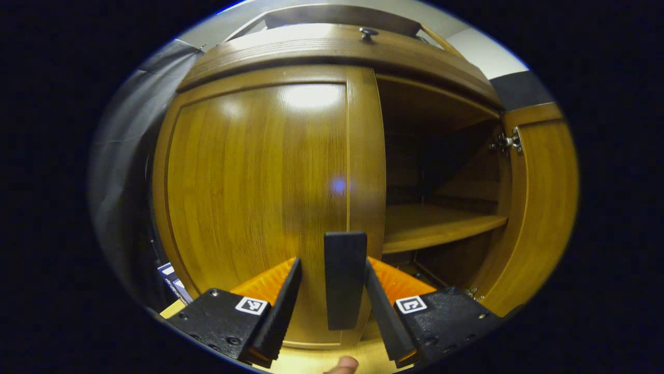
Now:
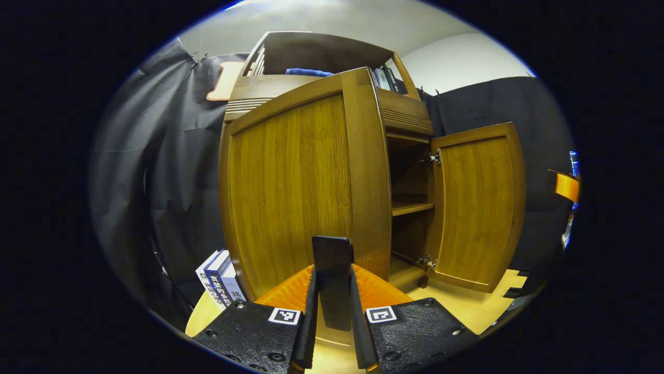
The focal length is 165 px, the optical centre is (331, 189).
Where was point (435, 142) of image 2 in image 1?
[509, 117]
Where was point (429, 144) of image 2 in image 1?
[500, 120]
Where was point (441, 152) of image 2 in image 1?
[521, 134]
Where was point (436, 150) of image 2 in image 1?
[513, 129]
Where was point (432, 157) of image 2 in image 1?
[509, 140]
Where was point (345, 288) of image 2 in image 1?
on the gripper
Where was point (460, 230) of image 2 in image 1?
[531, 264]
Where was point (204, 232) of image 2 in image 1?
hidden
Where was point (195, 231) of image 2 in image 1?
hidden
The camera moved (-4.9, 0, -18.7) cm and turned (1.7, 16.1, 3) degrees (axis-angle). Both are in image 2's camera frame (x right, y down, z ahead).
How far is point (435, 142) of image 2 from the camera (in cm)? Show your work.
Match in image 1: (509, 117)
Lens distortion: too large to triangulate
Estimated depth ~ 39.4 cm
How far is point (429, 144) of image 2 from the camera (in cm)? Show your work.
Match in image 1: (500, 120)
Lens distortion: too large to triangulate
Estimated depth ~ 41.8 cm
